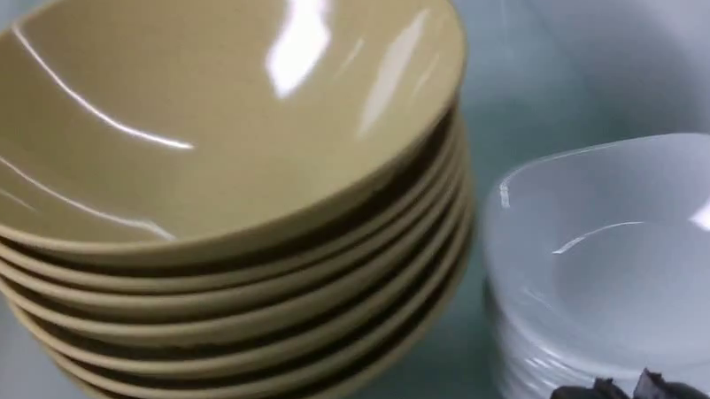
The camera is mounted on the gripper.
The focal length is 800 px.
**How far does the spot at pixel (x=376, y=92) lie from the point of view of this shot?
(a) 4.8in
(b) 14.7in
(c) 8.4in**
b

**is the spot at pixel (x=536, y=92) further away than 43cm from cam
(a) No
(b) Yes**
b

